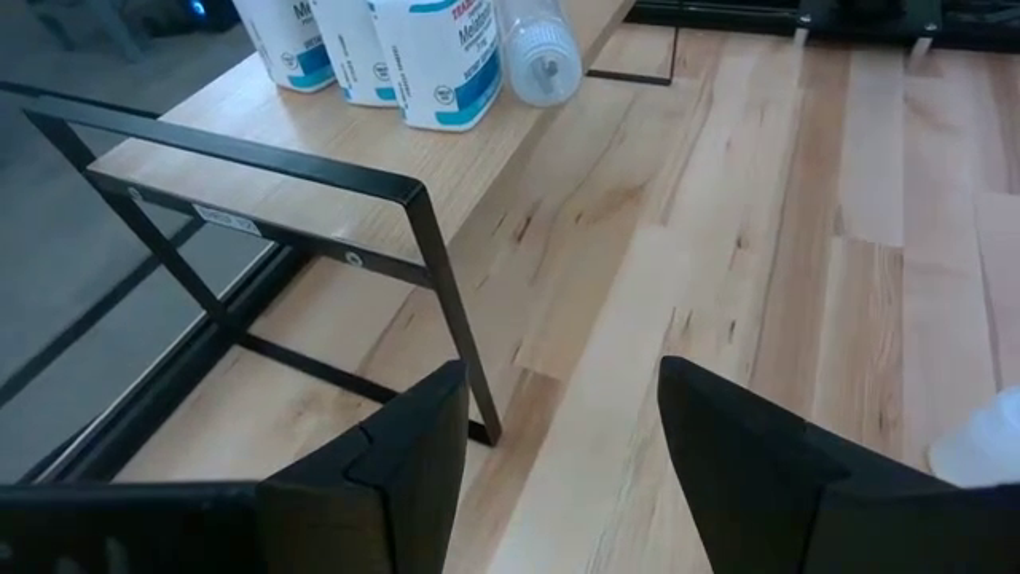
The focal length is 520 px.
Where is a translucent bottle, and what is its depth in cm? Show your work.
Location: (539, 45)
Endpoints: (504, 55), (577, 47)
Size in the image = √((577 - 504)² + (55 - 47)²) = 73 px
Real size ≈ 3.2 cm
Distance = focal length × real size / size in the image = 520 × 3.2 / 73 = 22.8 cm
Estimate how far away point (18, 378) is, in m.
1.475
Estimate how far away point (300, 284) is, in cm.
38.6
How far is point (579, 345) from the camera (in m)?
0.326
